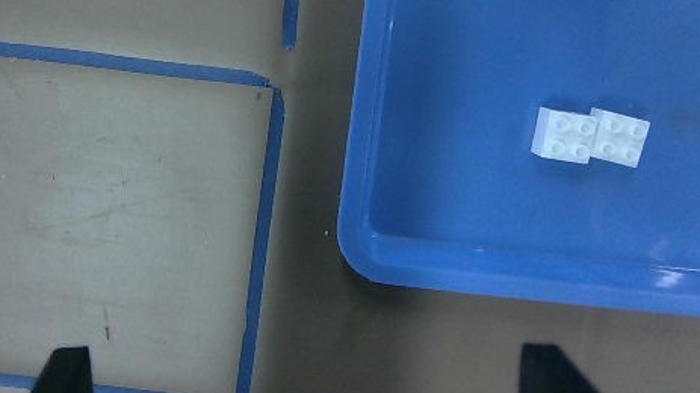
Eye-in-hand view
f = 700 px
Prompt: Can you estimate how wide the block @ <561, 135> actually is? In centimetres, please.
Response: 3.8

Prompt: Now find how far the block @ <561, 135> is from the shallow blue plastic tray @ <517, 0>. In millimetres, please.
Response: 95

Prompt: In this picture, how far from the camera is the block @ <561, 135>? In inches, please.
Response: 18.3

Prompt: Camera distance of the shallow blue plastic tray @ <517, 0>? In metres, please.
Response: 0.477

